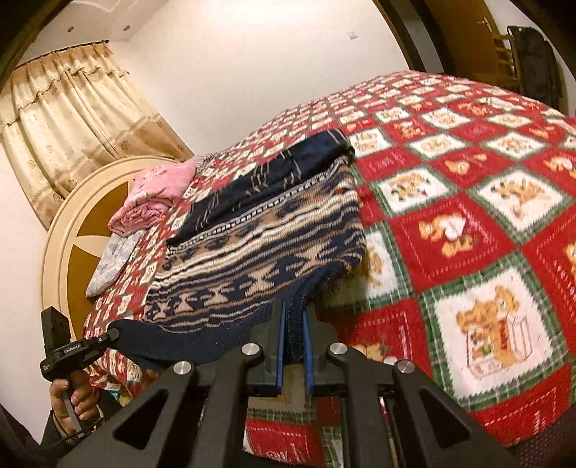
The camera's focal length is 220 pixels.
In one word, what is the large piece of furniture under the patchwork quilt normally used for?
Sleeping
What's the camera's distance to the folded pink garment at (155,202) (cm)? Number only.
98.2
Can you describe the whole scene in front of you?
You are looking at a bed covered with a red and white floral patchwork quilt. A dark navy patterned garment is spread out on it, and folded pink fabric lies near the curved headboard. A lamp with a patterned shade stands on the left, and the walls are pale.
Who's farther from the camera here, the surface at (273,293) or the surface at (337,415)?
surface at (273,293)
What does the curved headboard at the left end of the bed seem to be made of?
Light brown wood
Tell me the distance from the viewpoint to the sweater at (259,245). [cm] Number only.
31.5
